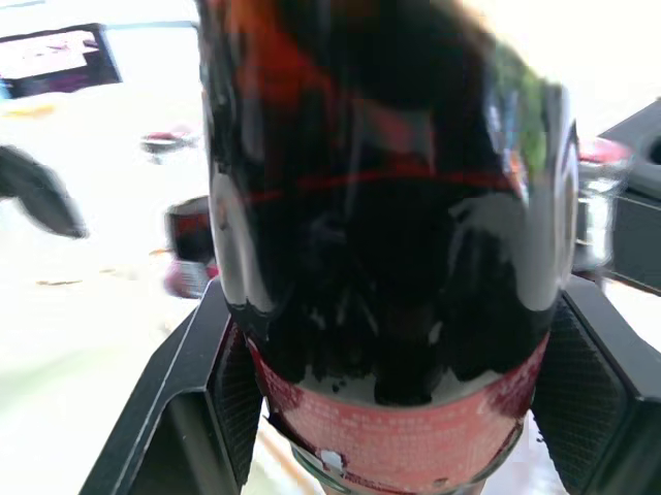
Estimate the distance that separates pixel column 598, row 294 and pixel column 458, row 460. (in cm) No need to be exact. about 4 centimetres
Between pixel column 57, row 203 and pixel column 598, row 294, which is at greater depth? pixel column 57, row 203
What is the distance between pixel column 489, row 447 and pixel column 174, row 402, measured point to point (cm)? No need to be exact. about 5 centimetres
